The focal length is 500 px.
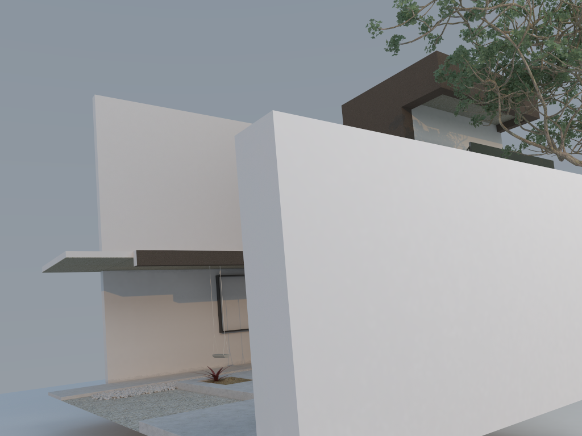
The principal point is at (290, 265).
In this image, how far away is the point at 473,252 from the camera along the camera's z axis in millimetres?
4212

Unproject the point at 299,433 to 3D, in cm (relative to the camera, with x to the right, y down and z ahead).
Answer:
(5, 99, 296)

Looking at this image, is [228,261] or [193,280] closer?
[228,261]

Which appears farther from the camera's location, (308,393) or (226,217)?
(226,217)

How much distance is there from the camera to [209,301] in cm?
1111

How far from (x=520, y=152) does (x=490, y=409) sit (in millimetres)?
6310

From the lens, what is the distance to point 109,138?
33.7 ft

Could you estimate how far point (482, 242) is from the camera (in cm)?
431

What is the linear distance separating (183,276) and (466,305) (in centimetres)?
774

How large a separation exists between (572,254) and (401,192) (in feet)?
8.51

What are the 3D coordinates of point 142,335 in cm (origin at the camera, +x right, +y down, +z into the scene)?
(-300, 143, 1015)

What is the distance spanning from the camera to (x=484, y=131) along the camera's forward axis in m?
12.0

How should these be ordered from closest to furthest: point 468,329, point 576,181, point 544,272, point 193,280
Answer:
point 468,329 → point 544,272 → point 576,181 → point 193,280

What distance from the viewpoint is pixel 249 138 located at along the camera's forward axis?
3.37 meters

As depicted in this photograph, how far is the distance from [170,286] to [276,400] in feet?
25.9

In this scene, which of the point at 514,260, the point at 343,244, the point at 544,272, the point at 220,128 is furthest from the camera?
the point at 220,128

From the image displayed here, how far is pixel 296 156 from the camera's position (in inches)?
127

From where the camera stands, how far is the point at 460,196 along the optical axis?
13.8ft

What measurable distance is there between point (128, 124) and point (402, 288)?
8.69m

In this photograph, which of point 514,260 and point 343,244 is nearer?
point 343,244

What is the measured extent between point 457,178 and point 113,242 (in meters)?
7.65

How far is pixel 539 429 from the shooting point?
252 inches

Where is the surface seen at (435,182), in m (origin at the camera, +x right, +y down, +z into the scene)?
(1.16, -0.67, 4.03)
